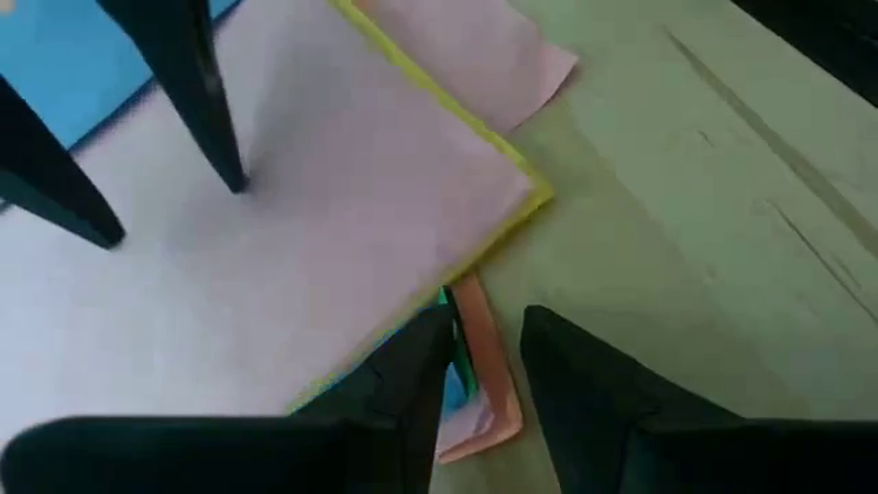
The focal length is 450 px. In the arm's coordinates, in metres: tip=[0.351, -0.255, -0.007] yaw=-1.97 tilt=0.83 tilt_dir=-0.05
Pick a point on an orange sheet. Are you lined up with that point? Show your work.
Orange sheet: at (483, 362)
Where the gripper would land if it went straight down: (484, 328)
Offset right in the image ~ 0.000 m
Offset up in the image ~ -0.008 m
Image right, in the arm's axes = (cos(yaw), sin(yaw)) = (cos(-1.97), sin(-1.97)) = (-0.389, -0.921)
Image up, in the arm's axes = (-sin(yaw), cos(yaw)) = (0.921, -0.389)
Move = offset right * image right + offset up * image up = 0.000 * (-0.389, -0.921) + (-0.008) * (0.921, -0.389) = (-0.007, 0.003) m
Target = tip + move = (0.351, -0.255) + (-0.007, 0.003) = (0.344, -0.252) m
Length of the move = sqrt((-0.007)**2 + 0.003**2) = 0.008 m
Lined up (within 0.02 m)? 0.008 < 0.02, so yes
